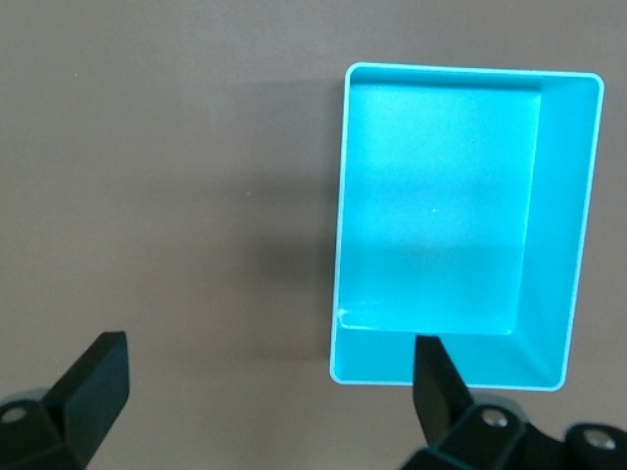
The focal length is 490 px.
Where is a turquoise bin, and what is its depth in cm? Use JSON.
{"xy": [468, 161], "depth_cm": 55.5}
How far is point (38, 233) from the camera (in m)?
0.57
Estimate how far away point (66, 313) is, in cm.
58.4
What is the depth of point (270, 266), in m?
0.57
